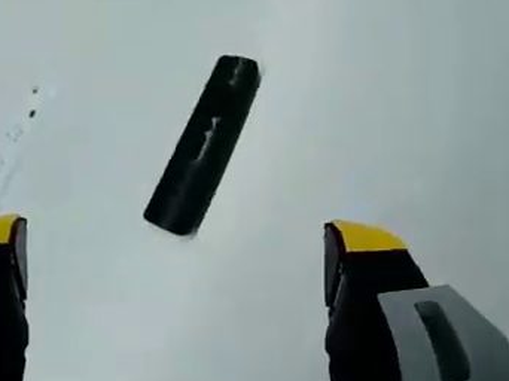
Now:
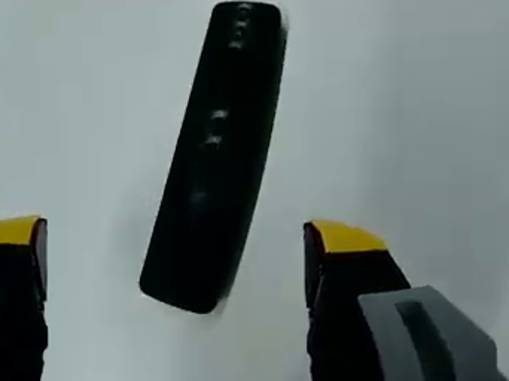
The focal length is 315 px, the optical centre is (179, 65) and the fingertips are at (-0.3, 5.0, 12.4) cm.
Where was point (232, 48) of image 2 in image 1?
[228, 83]
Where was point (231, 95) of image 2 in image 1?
[222, 110]
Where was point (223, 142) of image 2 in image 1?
[212, 136]
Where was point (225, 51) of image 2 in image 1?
[221, 84]
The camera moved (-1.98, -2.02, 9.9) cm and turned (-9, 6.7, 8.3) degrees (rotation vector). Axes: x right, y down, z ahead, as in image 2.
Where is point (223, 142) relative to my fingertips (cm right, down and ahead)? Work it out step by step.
Same point in image 1: (212, 136)
Lens distortion: small
Corrected for the turn = (212, 136) rotated by (9, -6.7, -8.3) degrees = (181, 83)
Parallax in y = 83 - 142 = -59 px
Pixels from centre = 83 - 65 = 18 px
Depth = (focal length * move down - pixels from centre * move ahead) / parallax = (315 * (-2.02) - 18 * 9.9) / (-59) = (-636.3 - 178.2) / (-59) = -814.5 / (-59) = 13.8 cm
Right of the camera = (x - centre x) * depth / focal length = (223 - 179) * 13.8 / 315 = 1.9 cm
Down from the camera = (y - centre y) * depth / focal length = (142 - 65) * 13.8 / 315 = 3.4 cm
Offset = (right, down, depth) - fingertips = (1.9, 3.4, 13.8) - (-0.3, 5.0, 12.4) = (2.2, -1.6, 1.4) cm
Between the fingers? maybe
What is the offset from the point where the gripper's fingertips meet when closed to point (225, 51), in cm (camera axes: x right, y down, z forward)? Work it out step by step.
Same point in image 1: (221, 84)
Lens distortion: small
Corrected for the turn = (221, 84) rotated by (9, -6.7, -8.3) degrees = (183, 31)
Parallax in x = 183 - 225 = -42 px
Pixels from centre = 183 - 179 = 4 px
Depth = (focal length * move right - pixels from centre * move ahead) / parallax = (315 * (-1.98) - 4 * 9.9) / (-42) = (-623.7 - 39.6) / (-42) = -663.3 / (-42) = 15.8 cm
Right of the camera = (x - centre x) * depth / focal length = (225 - 179) * 15.8 / 315 = 2.3 cm
Down from the camera = (y - centre y) * depth / focal length = (51 - 65) * 15.8 / 315 = -0.7 cm
Offset = (right, down, depth) - fingertips = (2.3, -0.7, 15.8) - (-0.3, 5.0, 12.4) = (2.6, -5.7, 3.4) cm
Between the fingers? no
